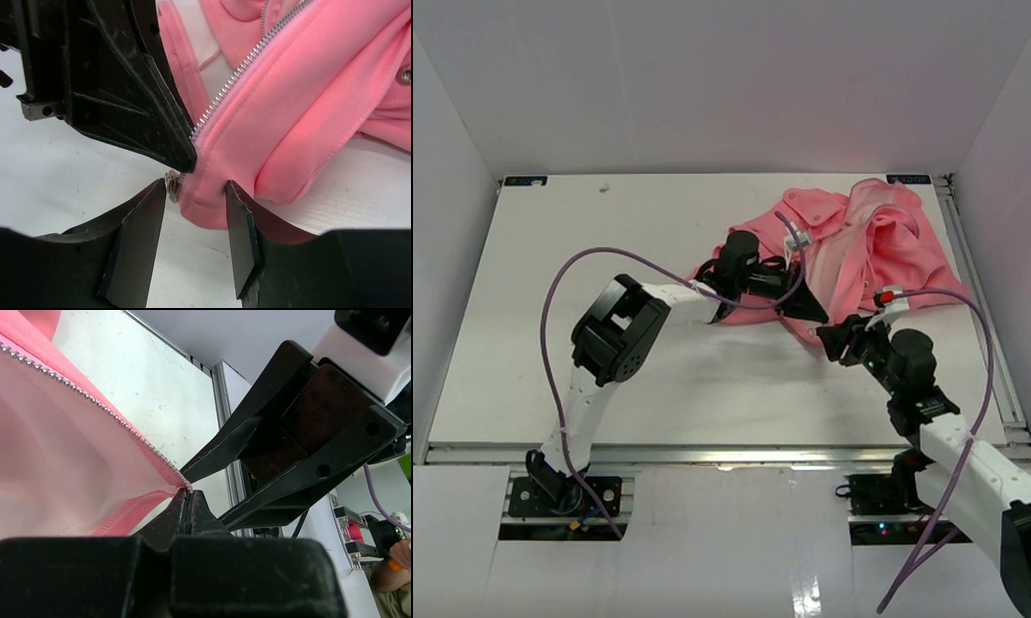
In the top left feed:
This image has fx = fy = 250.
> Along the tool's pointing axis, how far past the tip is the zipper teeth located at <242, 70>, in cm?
Close to 3.8cm.
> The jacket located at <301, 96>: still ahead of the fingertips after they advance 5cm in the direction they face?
No.
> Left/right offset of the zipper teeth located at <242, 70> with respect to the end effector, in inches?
Approximately 1.0in right.
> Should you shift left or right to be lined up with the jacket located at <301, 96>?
For the jacket located at <301, 96>, it's right.
